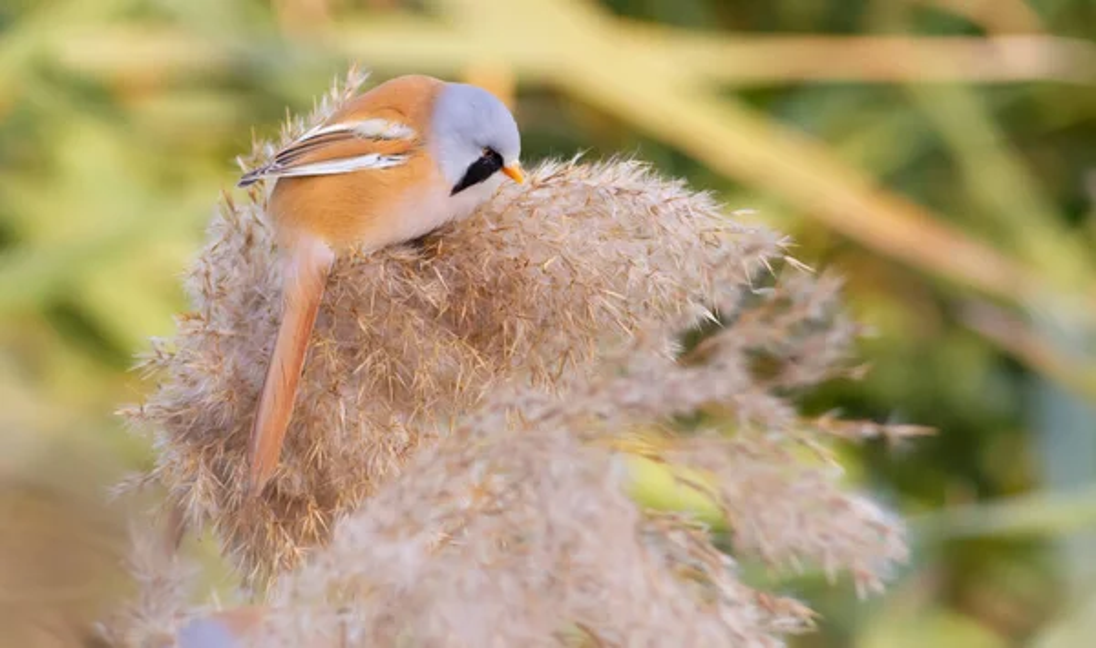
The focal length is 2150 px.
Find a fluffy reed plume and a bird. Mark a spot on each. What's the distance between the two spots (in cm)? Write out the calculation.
Fluffy reed plume: pixel (421, 334), depth ≈ 56.9 cm
Bird: pixel (369, 207), depth ≈ 63.6 cm
Offset in the image plane ≈ 4.2 cm
Depth offset = 63.6 - 56.9 = 6.7 cm
Straight-line distance = sqrt(offset in the image plane^2 + depth offset^2) = sqrt(4.2^2 + 6.7^2) = 7.9 cm
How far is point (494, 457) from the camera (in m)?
0.500
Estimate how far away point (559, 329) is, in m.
0.563
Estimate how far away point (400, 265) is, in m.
0.589
